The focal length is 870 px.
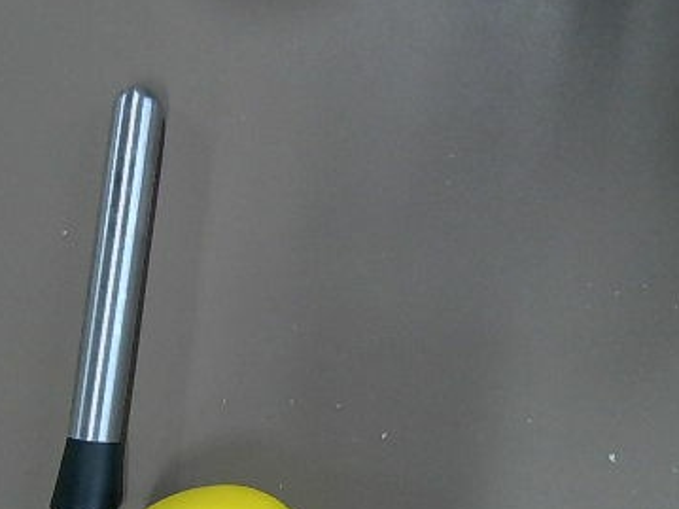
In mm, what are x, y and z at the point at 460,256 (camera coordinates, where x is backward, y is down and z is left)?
(-404, 1, -55)

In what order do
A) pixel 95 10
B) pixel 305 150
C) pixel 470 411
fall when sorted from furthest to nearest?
pixel 95 10
pixel 305 150
pixel 470 411

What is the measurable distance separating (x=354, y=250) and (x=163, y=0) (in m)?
0.16

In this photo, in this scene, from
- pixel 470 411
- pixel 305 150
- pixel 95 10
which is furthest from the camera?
pixel 95 10

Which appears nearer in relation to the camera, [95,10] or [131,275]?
[131,275]

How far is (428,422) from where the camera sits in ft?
1.30

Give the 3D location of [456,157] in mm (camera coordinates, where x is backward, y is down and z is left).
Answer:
(-411, -44, -53)

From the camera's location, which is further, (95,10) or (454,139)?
(95,10)

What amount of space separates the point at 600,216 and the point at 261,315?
0.16 meters

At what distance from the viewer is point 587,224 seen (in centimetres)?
39.7

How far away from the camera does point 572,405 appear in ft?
1.27

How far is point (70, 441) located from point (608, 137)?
11.04 inches

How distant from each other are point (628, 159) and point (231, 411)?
21.2cm

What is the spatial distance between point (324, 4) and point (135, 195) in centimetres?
12.9

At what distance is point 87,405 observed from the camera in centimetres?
40.0

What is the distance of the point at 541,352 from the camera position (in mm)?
392

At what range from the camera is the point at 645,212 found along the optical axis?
1.293 feet

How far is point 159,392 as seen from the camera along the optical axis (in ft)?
1.37

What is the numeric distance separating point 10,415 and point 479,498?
234mm

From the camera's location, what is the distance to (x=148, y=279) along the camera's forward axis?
1.401 feet

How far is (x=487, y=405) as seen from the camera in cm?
39.3

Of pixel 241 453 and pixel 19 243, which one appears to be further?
pixel 19 243

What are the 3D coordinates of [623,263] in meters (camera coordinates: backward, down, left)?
(-0.392, 0.005, -0.122)
